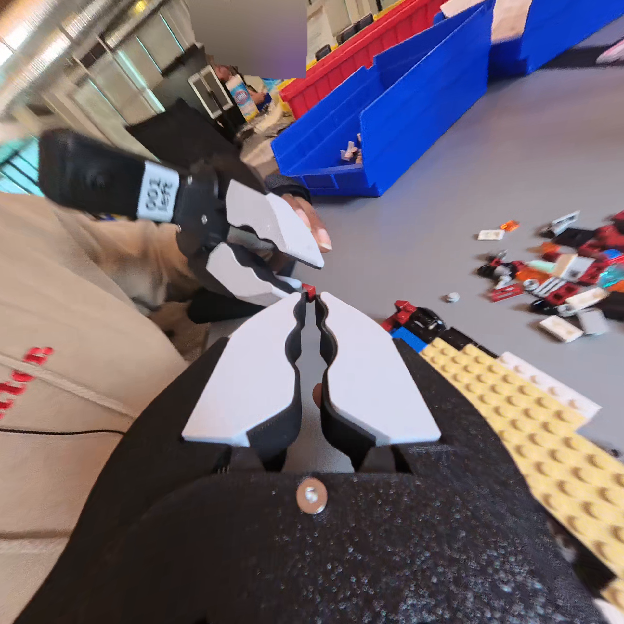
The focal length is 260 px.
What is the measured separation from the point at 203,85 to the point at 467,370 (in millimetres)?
3144

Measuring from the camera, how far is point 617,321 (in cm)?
14.4

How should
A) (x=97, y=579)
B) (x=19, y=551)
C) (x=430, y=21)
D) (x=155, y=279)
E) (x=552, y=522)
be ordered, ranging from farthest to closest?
(x=430, y=21)
(x=155, y=279)
(x=19, y=551)
(x=552, y=522)
(x=97, y=579)

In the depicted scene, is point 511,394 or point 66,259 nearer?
point 511,394

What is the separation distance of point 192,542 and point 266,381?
39mm

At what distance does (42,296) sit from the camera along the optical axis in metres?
0.216

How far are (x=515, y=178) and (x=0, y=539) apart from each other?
17.41 inches

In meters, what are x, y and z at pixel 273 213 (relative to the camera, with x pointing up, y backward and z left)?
(0.058, -0.155, 0.023)

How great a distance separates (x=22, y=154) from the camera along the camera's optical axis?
14.269 feet

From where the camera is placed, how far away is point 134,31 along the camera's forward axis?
453.7 centimetres

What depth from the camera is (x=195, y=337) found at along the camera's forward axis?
358 millimetres

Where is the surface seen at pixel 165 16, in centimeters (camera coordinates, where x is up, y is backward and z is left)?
(515.1, -456.3, 255.7)

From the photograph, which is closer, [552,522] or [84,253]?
[552,522]

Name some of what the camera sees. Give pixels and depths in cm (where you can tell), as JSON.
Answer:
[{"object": "small red brick", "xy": [309, 290]}, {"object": "tan studded plate", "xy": [506, 405], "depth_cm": 12.8}, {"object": "bench", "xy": [439, 209], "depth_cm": 28.0}]

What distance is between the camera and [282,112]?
1.059 metres

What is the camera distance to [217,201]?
18.8 centimetres

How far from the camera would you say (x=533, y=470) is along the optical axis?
109mm

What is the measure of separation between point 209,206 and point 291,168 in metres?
0.329
